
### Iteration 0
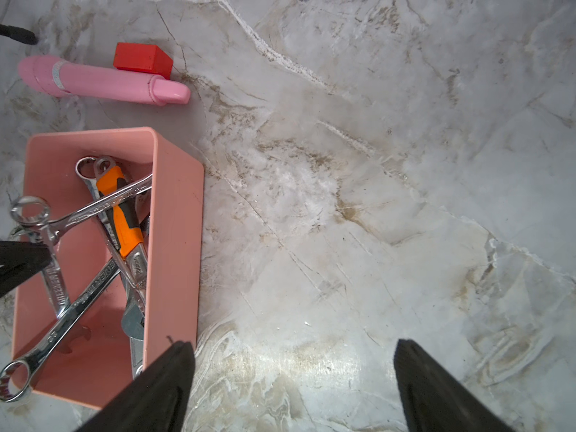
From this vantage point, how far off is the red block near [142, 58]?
28.7 centimetres.
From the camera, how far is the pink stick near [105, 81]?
29.5 centimetres.
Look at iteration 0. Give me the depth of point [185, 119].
30.5 centimetres.

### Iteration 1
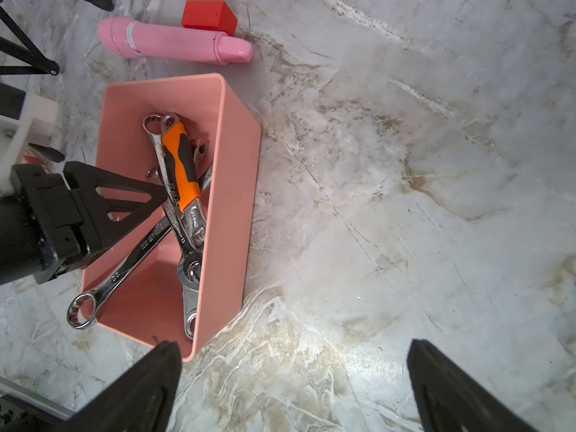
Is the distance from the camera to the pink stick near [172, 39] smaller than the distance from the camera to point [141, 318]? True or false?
False.
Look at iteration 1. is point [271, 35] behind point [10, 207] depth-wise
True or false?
True.
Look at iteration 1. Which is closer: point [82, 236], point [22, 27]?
Point [82, 236].
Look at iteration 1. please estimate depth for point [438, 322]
21.3 centimetres.
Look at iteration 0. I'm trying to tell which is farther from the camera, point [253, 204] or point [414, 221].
Point [253, 204].
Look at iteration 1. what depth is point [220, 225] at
22.1 centimetres.
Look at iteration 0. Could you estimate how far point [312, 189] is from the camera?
26.1 centimetres.
